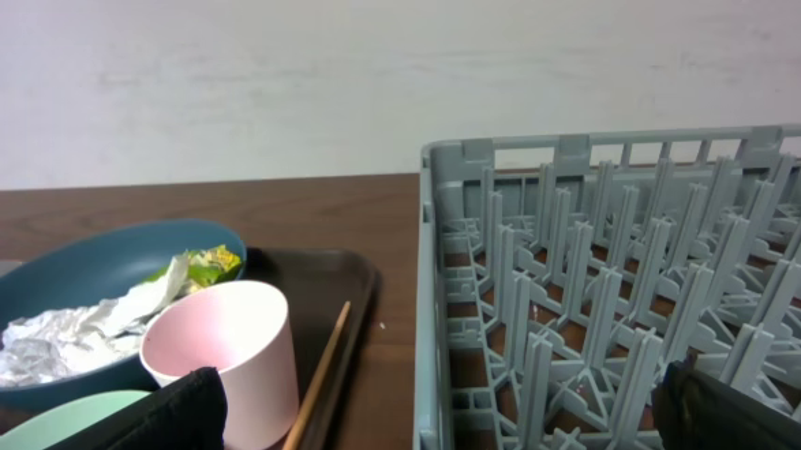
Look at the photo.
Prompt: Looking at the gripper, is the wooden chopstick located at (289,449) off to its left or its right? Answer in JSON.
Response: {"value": "left"}

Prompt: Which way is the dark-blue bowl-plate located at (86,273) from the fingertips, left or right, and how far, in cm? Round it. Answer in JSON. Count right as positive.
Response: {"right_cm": -31}

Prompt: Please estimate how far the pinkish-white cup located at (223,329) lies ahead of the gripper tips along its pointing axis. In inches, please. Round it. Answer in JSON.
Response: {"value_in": 6}

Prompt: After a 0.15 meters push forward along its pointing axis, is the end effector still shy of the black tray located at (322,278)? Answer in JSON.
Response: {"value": true}

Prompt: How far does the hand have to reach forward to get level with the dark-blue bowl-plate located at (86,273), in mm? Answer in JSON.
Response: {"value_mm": 272}

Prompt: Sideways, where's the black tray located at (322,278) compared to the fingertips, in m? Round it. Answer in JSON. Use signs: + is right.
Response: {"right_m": -0.10}

